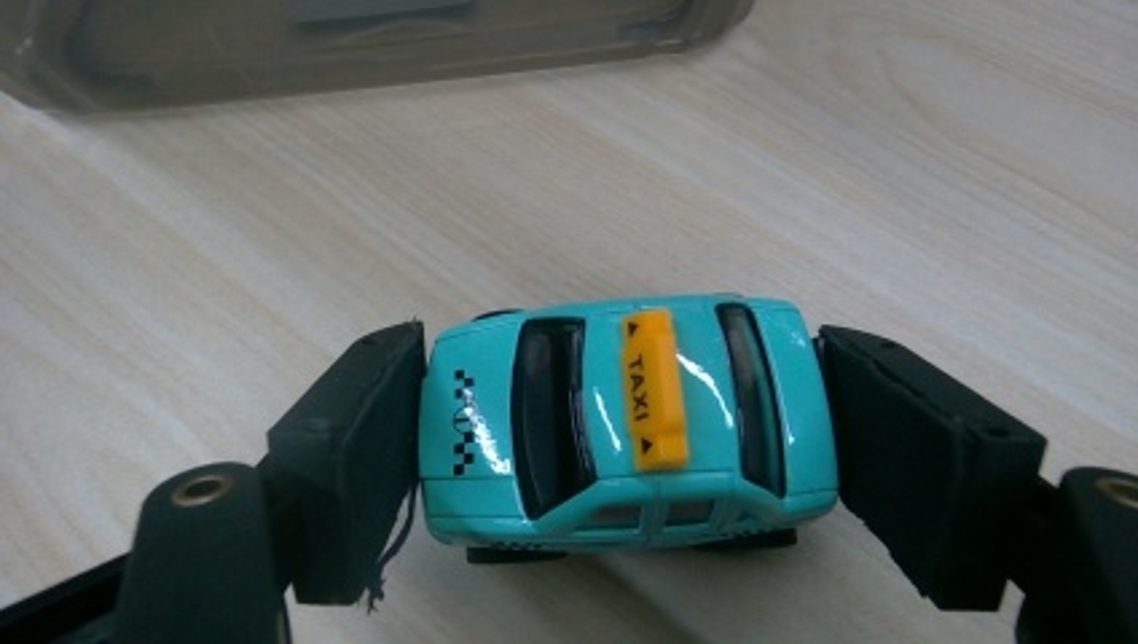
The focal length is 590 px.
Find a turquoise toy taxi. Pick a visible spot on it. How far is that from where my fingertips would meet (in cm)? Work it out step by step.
Where the fingertips would meet: pixel (614, 355), depth ~ 11.2 cm
Turquoise toy taxi: pixel (626, 430), depth ~ 7.3 cm
Forward = object depth - fingertip depth = 7.3 - 11.2 = -3.9 cm
Right of the fingertips ~ -0.1 cm
Down from the fingertips ~ 0.7 cm
Distance = sqrt(forward**2 + right**2 + down**2) = sqrt((-3.9)**2 + (-0.1)**2 + 0.7**2) = 4.0 cm
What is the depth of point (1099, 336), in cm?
12.4
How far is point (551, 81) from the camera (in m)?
0.153
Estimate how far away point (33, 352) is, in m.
0.127
